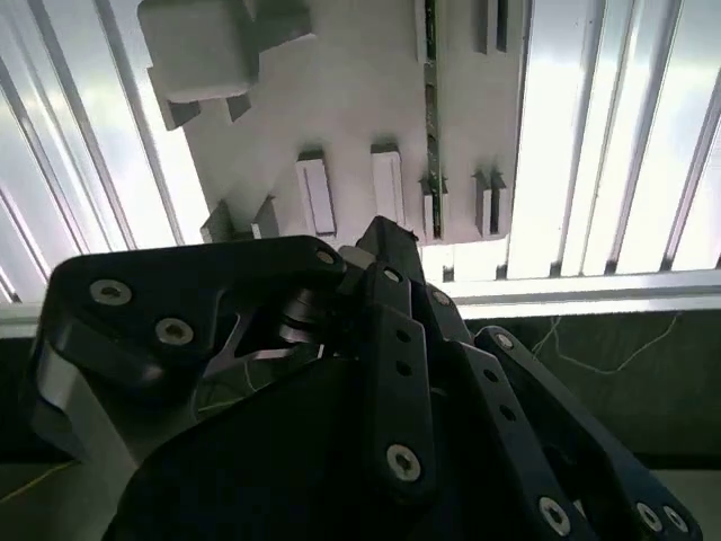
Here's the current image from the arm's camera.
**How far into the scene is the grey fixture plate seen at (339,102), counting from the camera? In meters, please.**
0.27m

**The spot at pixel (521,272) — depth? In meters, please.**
0.34m

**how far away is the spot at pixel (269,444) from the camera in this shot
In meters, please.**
0.07m

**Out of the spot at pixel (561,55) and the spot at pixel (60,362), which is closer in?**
the spot at pixel (60,362)

